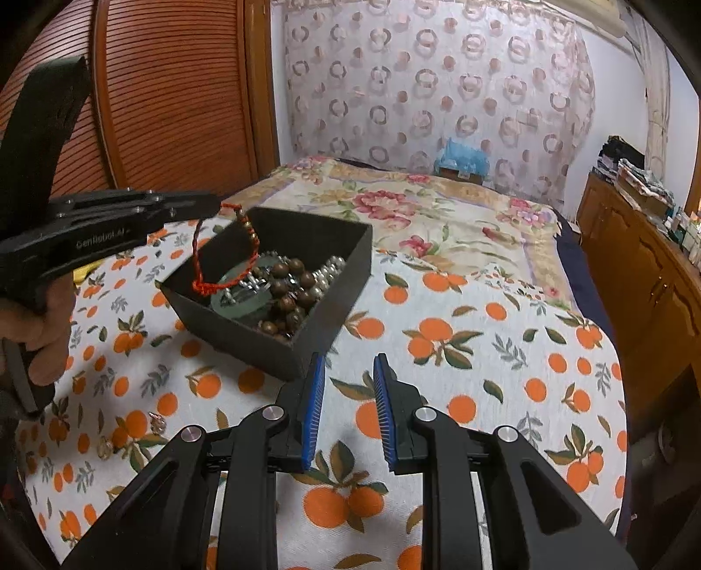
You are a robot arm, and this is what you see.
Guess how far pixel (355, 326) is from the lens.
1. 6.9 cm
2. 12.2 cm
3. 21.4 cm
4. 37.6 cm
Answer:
3.
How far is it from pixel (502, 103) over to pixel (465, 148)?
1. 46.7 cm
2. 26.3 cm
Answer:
1.
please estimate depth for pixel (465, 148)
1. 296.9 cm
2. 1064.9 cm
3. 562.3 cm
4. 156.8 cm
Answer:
4.
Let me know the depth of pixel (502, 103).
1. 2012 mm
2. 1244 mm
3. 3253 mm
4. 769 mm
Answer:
2.
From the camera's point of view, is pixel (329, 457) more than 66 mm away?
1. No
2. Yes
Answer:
2.
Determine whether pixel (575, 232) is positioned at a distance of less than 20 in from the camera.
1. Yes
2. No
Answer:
2.
